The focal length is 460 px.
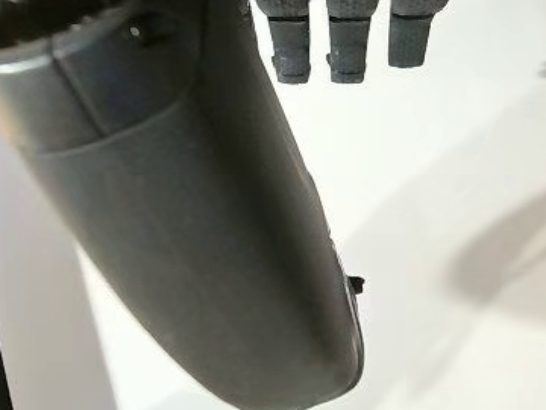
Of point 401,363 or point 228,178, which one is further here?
point 401,363

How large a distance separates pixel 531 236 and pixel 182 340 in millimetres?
449

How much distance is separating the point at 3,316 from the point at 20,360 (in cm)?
2.2

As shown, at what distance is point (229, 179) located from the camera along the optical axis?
6.0cm

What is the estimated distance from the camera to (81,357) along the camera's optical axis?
24.1 centimetres

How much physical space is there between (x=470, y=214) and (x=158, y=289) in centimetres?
38.6

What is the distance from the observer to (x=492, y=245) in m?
0.407

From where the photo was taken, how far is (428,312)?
1.182 ft

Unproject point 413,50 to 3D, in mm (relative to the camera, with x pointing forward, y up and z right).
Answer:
(163, 58, 52)

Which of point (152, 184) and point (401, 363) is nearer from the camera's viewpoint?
point (152, 184)

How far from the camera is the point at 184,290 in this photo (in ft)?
0.224

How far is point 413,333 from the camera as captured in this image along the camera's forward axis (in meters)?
0.349

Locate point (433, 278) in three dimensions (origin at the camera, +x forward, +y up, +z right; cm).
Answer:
(36.8, -5.9, 13.0)

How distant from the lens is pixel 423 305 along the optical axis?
35.9 cm

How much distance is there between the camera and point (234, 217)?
0.063 m

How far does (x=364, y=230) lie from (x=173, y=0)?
1.011 ft

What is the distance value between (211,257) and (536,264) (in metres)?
0.454

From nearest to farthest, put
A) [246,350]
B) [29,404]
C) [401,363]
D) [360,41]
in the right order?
[246,350] < [360,41] < [29,404] < [401,363]

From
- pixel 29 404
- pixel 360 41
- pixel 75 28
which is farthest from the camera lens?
pixel 29 404

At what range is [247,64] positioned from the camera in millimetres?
60

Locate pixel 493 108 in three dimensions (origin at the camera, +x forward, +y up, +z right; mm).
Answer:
(440, 98, 223)

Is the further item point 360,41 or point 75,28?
point 360,41

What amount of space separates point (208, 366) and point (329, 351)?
0.069 feet
